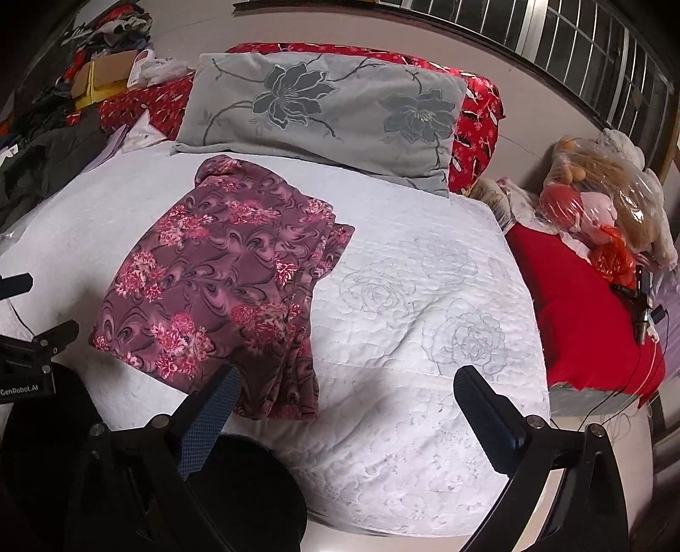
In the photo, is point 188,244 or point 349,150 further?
point 349,150

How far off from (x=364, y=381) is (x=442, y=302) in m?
0.132

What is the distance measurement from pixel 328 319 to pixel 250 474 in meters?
0.164

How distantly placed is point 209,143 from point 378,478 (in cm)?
66.7

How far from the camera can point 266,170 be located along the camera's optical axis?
310 millimetres

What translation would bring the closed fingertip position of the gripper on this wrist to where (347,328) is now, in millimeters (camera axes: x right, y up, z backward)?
(2, 0, -118)

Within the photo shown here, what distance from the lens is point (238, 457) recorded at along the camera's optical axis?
0.183 metres

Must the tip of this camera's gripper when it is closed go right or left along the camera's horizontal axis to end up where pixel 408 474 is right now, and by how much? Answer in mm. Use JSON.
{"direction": "right", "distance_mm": 55}

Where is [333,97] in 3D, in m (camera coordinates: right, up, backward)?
(-0.021, 0.380, -0.410)

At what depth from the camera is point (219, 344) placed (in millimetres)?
177

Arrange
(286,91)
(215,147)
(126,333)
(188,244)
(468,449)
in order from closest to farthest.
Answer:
(126,333), (468,449), (188,244), (286,91), (215,147)

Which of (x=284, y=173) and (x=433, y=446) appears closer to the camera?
(x=433, y=446)

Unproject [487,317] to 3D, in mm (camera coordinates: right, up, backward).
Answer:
(175, -33, -284)

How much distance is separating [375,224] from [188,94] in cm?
68.9

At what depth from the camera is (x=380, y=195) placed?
0.439 metres

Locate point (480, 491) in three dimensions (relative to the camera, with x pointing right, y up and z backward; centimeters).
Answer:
(13.2, -19.5, -17.0)

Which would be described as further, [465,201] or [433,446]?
[465,201]

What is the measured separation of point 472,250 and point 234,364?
363mm

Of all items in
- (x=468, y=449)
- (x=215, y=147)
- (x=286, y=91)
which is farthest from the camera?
(x=215, y=147)

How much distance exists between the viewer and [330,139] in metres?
0.453

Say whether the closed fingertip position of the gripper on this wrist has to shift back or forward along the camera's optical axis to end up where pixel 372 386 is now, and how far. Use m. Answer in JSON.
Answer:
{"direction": "forward", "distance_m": 0.085}

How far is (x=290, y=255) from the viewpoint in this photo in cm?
23.7

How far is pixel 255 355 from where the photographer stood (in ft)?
0.588

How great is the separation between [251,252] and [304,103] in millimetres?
386

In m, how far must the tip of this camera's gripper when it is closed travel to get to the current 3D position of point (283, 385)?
0.083

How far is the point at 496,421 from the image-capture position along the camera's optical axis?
0.224ft

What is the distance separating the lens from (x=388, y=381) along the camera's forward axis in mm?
219
